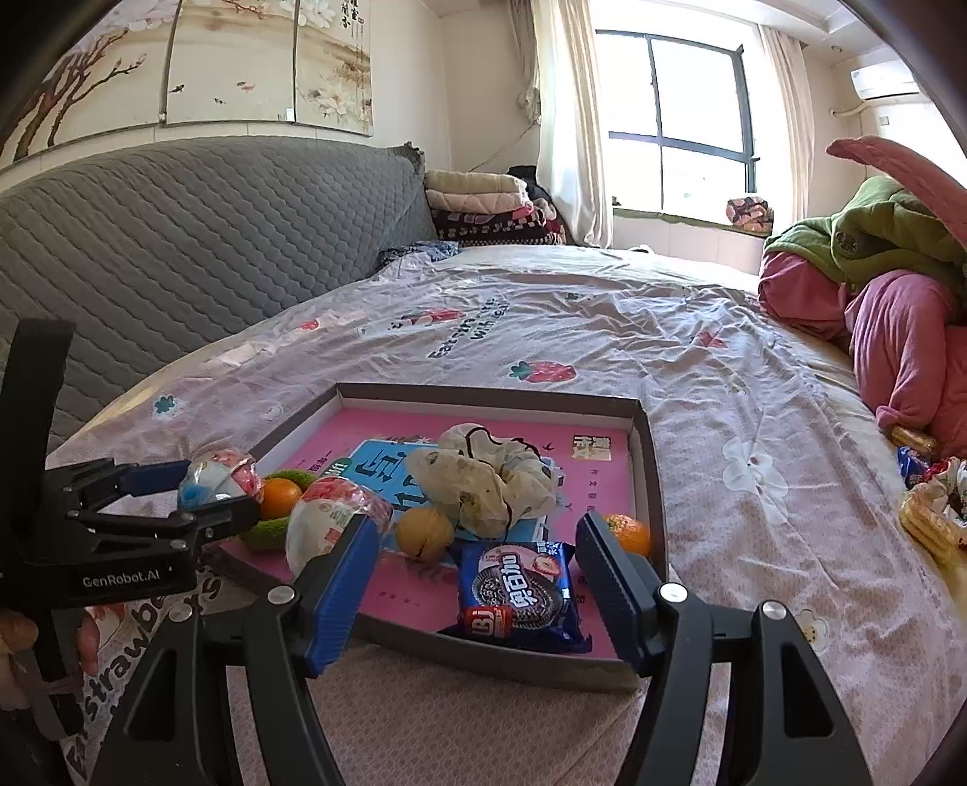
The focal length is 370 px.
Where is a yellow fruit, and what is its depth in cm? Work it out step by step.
Location: (422, 534)
Endpoints: (400, 518), (446, 551)
Apparent span = sqrt((446 - 400)**2 + (551 - 518)**2) = 57 px
Physical span ~ 3.1 cm
Depth = focal length * physical span / apparent span = 370 * 3.1 / 57 = 20.1 cm
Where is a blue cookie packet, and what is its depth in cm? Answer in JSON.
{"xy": [514, 593], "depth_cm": 15.1}
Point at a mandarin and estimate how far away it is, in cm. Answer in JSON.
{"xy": [632, 532], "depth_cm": 16.7}
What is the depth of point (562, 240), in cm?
211.6
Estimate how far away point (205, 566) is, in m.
0.199
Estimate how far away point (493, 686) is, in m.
0.139
